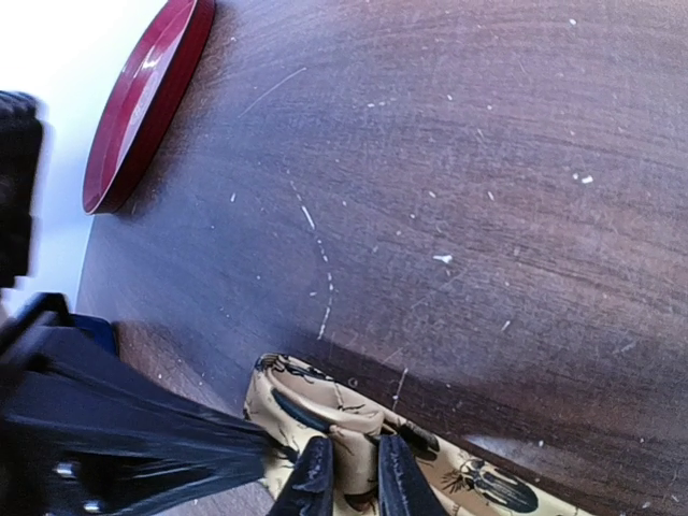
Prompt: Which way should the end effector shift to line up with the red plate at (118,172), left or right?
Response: left

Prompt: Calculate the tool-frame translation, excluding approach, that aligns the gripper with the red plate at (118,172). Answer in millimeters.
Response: 203 left, then 47 up

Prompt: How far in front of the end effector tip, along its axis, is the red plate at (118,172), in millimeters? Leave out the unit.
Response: 214

